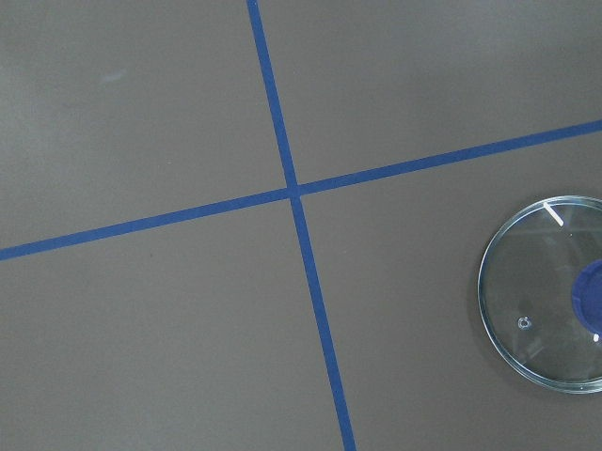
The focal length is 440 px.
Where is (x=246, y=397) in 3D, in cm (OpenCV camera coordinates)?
(-4.8, 15.3, 39.0)

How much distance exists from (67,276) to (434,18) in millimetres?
418

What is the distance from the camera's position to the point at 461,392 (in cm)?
38.9

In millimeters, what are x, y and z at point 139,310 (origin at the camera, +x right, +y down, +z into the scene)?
(-146, 76, 396)

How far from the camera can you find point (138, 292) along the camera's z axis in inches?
15.63

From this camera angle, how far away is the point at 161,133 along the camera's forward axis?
40.7 cm

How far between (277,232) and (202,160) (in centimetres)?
9.7

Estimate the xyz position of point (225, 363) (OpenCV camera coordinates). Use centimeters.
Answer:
(-6.8, 12.2, 39.2)

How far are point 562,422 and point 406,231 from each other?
21.9cm

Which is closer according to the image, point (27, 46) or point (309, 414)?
point (309, 414)

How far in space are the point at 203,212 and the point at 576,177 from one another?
1.132 ft

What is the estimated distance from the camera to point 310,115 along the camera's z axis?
0.407 meters

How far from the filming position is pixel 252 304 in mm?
396

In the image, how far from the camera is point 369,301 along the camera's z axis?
0.395 meters

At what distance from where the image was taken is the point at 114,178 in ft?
1.327

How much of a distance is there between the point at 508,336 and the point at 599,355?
8.2 centimetres

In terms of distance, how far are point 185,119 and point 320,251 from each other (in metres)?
0.175

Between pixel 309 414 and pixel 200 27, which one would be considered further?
pixel 200 27

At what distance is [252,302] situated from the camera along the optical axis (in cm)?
39.6

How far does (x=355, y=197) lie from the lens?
1.318 ft
